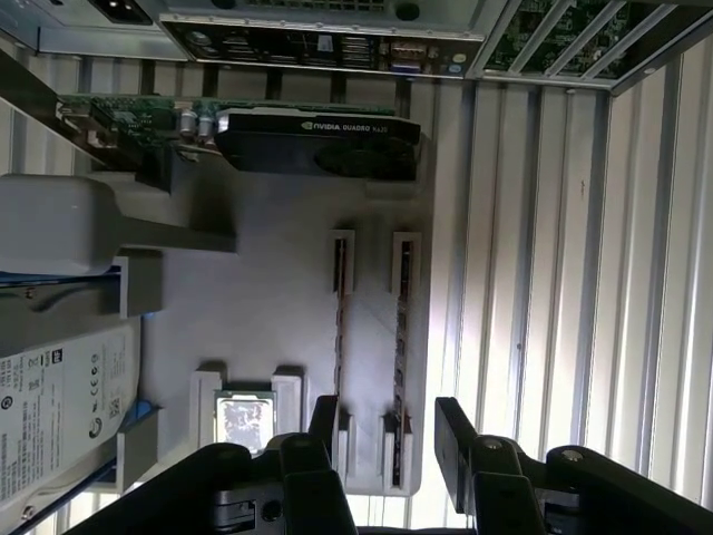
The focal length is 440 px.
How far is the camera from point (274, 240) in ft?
0.853

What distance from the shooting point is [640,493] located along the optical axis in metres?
0.092

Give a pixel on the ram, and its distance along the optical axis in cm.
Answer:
(400,333), 26.0 cm

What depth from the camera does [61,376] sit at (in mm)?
197

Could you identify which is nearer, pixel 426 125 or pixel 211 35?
pixel 211 35

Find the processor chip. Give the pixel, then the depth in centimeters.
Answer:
(245,421), 25.3 centimeters

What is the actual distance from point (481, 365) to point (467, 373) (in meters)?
0.010

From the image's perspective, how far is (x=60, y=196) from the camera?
12.5cm

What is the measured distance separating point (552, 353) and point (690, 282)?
0.306ft

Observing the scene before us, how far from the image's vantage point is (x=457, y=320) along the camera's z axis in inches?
10.39

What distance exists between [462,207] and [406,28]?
103 millimetres

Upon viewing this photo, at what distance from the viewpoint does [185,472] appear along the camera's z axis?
9.7cm

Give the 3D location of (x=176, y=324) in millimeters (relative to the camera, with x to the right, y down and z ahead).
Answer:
(-108, 32, 263)

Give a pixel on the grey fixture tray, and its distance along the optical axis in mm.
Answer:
(279, 289), 261 mm

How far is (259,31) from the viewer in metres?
0.215

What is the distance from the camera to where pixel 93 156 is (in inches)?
8.39

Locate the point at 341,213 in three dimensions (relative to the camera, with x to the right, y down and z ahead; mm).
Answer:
(-9, -34, 259)

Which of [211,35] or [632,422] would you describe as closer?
[211,35]

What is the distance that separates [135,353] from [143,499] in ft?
0.611

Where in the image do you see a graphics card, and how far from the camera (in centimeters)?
(316,140), 18.9 centimeters

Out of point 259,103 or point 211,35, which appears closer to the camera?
point 259,103

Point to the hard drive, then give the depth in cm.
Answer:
(56, 412), 19.5 cm
